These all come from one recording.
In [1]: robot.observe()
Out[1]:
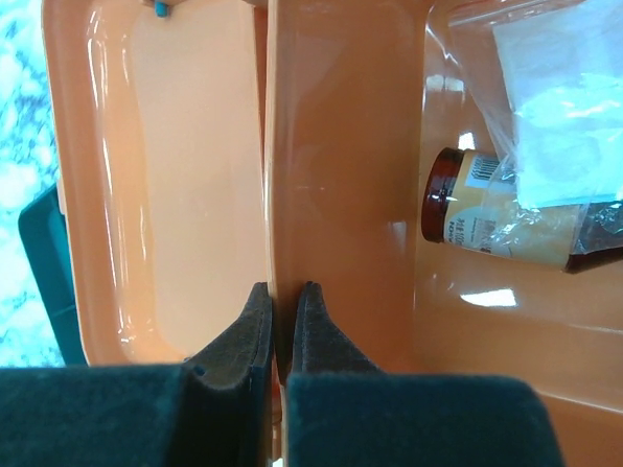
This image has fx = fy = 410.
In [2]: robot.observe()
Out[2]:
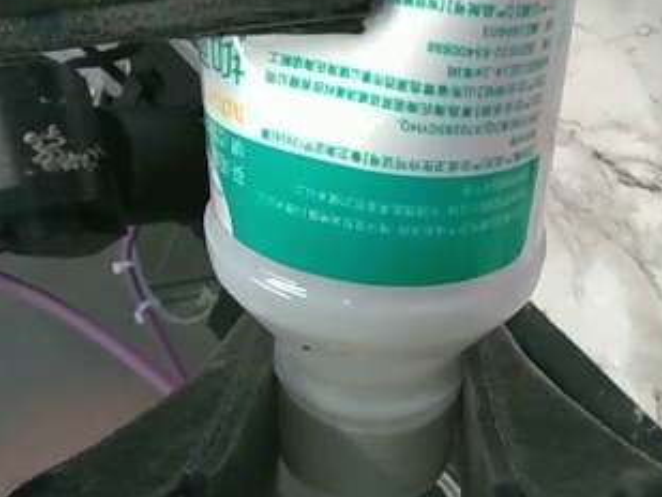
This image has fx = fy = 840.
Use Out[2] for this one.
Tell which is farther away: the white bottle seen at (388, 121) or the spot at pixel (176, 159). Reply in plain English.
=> The spot at pixel (176, 159) sits farther back.
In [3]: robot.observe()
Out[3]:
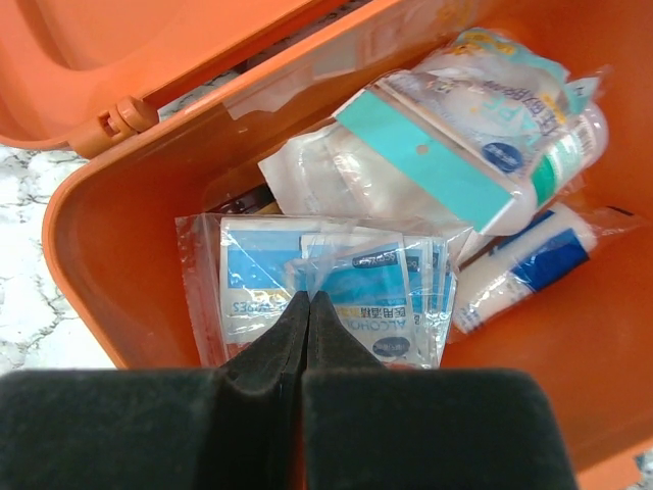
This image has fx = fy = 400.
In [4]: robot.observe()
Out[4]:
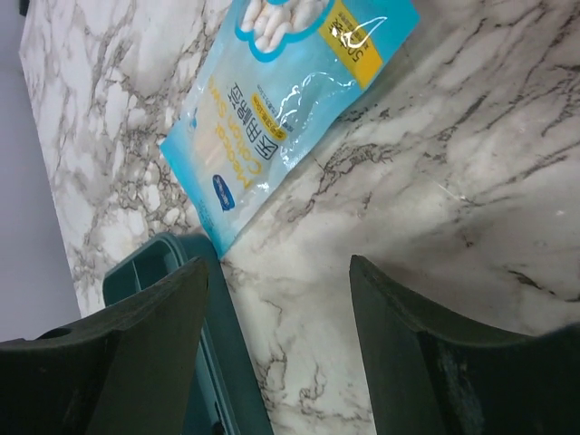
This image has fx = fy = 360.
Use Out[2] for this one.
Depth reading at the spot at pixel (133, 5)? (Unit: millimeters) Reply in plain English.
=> It's roughly 84 mm from the lens.
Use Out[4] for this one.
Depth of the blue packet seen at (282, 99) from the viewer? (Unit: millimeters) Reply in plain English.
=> The camera is 158 mm from the blue packet seen at (282, 99).
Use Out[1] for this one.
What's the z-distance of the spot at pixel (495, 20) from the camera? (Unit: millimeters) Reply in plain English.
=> Around 184 mm.
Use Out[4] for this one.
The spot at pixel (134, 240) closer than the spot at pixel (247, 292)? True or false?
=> false
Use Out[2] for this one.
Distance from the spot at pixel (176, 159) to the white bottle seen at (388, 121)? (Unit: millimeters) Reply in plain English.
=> ~353 mm
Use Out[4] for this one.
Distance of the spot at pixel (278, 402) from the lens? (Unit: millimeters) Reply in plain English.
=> Around 211 mm.
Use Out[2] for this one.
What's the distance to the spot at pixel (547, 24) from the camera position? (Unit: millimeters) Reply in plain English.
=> Estimated at 88 mm.
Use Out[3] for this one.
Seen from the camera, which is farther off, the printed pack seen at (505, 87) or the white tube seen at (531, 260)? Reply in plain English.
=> The white tube, by depth.
